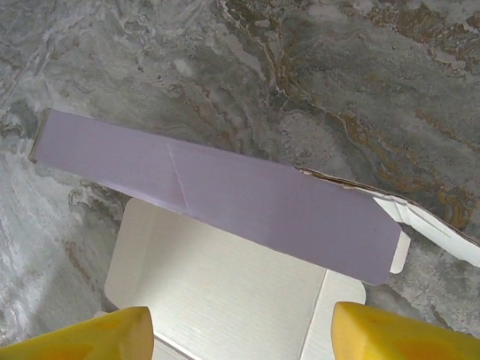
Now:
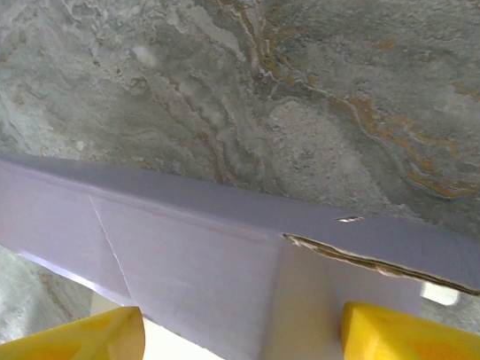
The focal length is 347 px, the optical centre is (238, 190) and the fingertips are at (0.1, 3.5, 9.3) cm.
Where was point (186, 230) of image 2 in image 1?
[236, 166]
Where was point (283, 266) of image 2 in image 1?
[293, 185]
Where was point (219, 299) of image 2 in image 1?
[250, 204]
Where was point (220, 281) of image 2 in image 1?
[255, 195]
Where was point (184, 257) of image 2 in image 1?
[233, 183]
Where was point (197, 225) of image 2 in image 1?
[243, 164]
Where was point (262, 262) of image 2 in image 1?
[280, 181]
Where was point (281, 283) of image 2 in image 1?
[291, 194]
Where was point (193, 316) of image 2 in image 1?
[230, 215]
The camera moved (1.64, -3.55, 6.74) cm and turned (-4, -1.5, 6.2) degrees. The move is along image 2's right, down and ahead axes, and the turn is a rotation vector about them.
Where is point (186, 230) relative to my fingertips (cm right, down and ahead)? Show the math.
Same point in image 1: (236, 166)
Lens distortion: small
With the camera's turn undone = (236, 166) rotated by (4, 1.5, -6.2) degrees = (241, 141)
Shift in y = 141 - 230 = -89 px
Pixels from centre = 141 - 190 = -49 px
Depth = (focal length * move down - pixels from centre * move ahead) / shift = (347 * (-3.55) - (-49) * 6.74) / (-89) = (-1231.85 - (-330.26)) / (-89) = -901.59 / (-89) = 10.1 cm
Right of the camera = (x - centre x) * depth / focal length = (186 - 238) * 10.1 / 347 = -1.5 cm
Down from the camera = (y - centre y) * depth / focal length = (230 - 190) * 10.1 / 347 = 1.2 cm
From the fingertips = (right, down, depth) - fingertips = (-1.5, 1.2, 10.1) - (0.1, 3.5, 9.3) = (-1.6, -2.3, 0.8) cm
Between the fingers? no
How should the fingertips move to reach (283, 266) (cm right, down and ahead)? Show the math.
Same point in image 1: (293, 185)
Lens distortion: small
With the camera's turn undone = (293, 185) rotated by (4, 1.5, -6.2) degrees = (300, 154)
Shift in y = 154 - 266 = -112 px
Pixels from centre = 154 - 190 = -36 px
Depth = (focal length * move down - pixels from centre * move ahead) / shift = (347 * (-3.55) - (-36) * 6.74) / (-112) = (-1231.85 - (-242.64)) / (-112) = -989.21 / (-112) = 8.8 cm
Right of the camera = (x - centre x) * depth / focal length = (283 - 238) * 8.8 / 347 = 1.1 cm
Down from the camera = (y - centre y) * depth / focal length = (266 - 190) * 8.8 / 347 = 1.9 cm
From the fingertips = (right, down, depth) - fingertips = (1.1, 1.9, 8.8) - (0.1, 3.5, 9.3) = (1.0, -1.6, -0.5) cm
Between the fingers? maybe
